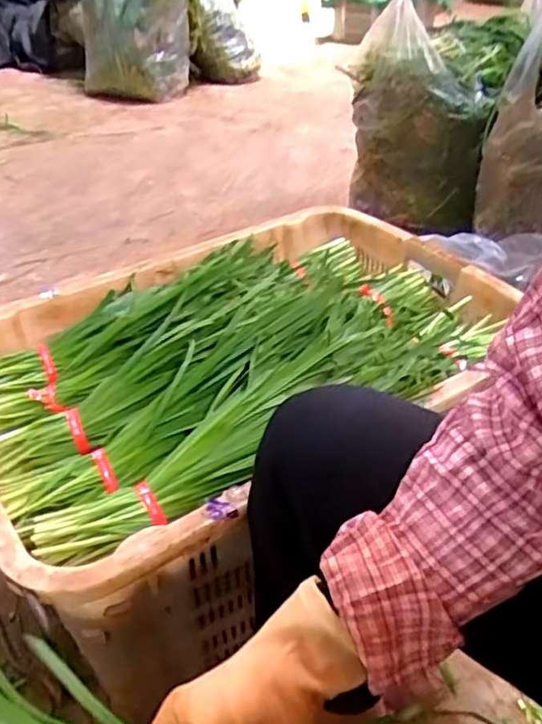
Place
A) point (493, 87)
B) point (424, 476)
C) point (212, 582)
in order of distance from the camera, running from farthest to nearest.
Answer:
1. point (493, 87)
2. point (212, 582)
3. point (424, 476)

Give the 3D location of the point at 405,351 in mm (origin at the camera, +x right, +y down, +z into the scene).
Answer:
(148, -11, 683)

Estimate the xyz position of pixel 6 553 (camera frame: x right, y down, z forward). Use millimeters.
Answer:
(-216, 156, 515)

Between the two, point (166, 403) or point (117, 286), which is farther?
point (117, 286)

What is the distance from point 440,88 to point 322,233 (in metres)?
0.50

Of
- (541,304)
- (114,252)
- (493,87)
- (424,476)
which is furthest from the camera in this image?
(114,252)

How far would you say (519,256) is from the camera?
1145 millimetres

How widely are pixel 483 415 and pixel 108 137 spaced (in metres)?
2.19

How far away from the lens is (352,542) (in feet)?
1.34

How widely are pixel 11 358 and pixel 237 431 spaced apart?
34.3cm

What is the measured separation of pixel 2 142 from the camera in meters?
2.23

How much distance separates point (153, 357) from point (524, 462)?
0.47 m

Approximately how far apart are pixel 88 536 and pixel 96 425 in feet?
0.49

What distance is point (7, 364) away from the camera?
778 mm

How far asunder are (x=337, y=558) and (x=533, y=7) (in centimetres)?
143.2

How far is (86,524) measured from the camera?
1.846 ft

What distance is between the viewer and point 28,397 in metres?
0.73

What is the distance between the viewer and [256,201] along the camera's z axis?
6.014ft

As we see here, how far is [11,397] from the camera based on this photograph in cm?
74.7

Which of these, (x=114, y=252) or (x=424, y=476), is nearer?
(x=424, y=476)

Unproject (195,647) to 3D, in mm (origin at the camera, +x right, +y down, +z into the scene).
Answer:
(-80, 303, 662)

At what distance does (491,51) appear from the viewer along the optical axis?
1.29 metres

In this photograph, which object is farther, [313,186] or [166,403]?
[313,186]
